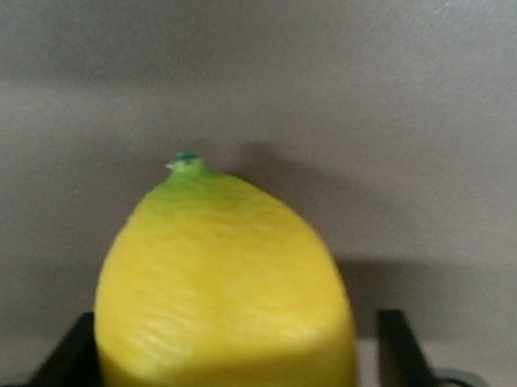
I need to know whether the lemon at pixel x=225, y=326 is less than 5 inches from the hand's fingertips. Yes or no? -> Yes
